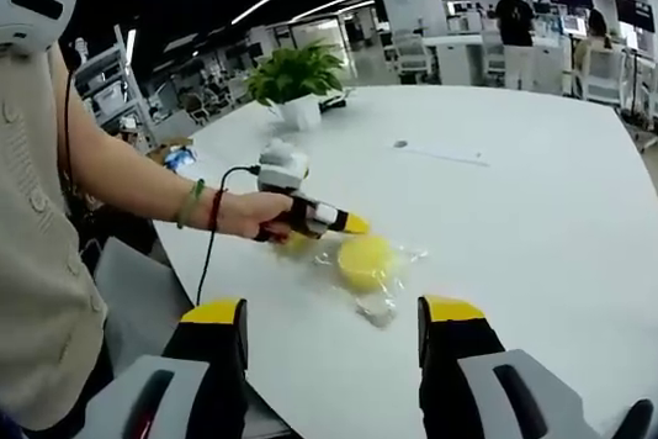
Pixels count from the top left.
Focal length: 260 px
[request] Which of the round yellow silicone block near (364, 255) or the potted plant would a wiper moving downward from the image's top border reach sooner?
[reply] the potted plant
[request] In 'the round yellow silicone block near (364, 255) is ___ the camera than the potted plant', which phrase, farther from or closer to, would make the sentence wrong?
[reply] farther from
[request] If the arm drove the camera straight at either of the potted plant or the round yellow silicone block near (364, 255) at the same speed, which would leave less time to stop before impact?
[reply] the round yellow silicone block
